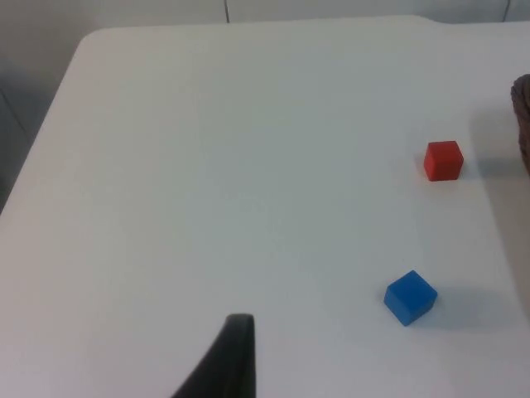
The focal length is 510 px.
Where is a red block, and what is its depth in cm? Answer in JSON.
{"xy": [444, 159], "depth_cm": 50.7}
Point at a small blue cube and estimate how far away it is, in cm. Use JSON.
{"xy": [409, 298], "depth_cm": 41.3}
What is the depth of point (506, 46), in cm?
67.1
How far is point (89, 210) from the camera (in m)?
0.529
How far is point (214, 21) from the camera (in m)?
0.745
